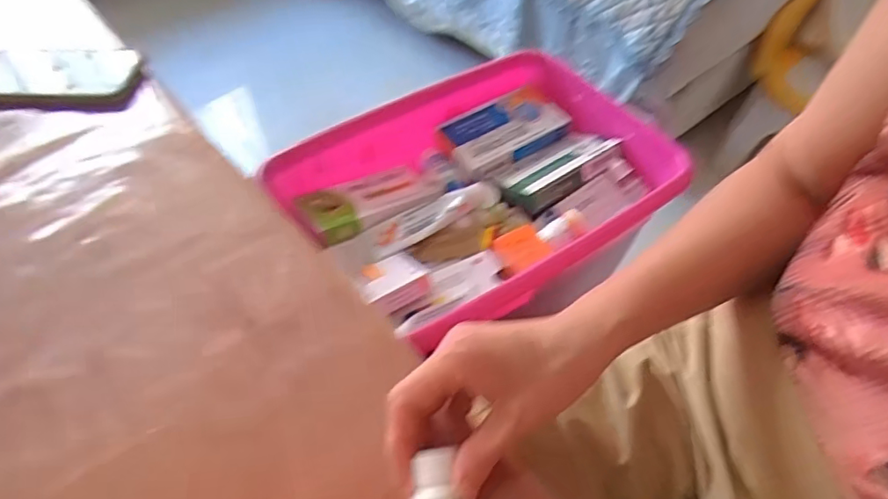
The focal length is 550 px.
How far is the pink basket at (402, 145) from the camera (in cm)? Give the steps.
Edges: (261, 177), (690, 158)
Actual size ≈ 45.0 cm
Size in pixels = sqrt((690 - 261)^2 + (177 - 158)^2) = 429 px
Depth = focal length * actual size / size in pixels = 550 * 45.0 / 429 = 57.7 cm
